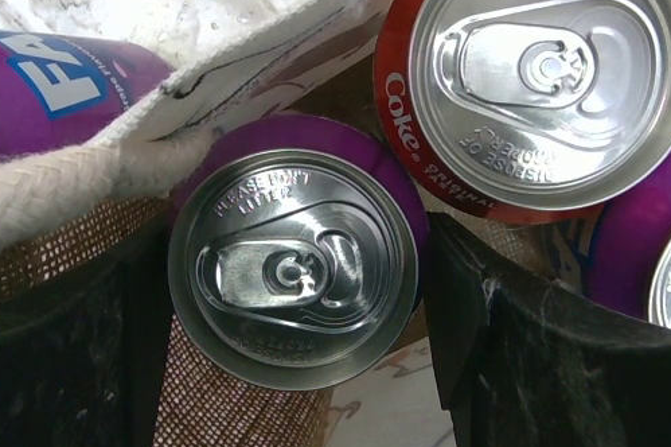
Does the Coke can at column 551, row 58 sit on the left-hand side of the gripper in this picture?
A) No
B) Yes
A
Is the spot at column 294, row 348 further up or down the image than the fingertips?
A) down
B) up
A
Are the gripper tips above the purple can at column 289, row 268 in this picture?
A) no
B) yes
B
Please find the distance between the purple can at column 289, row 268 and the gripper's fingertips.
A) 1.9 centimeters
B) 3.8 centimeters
B
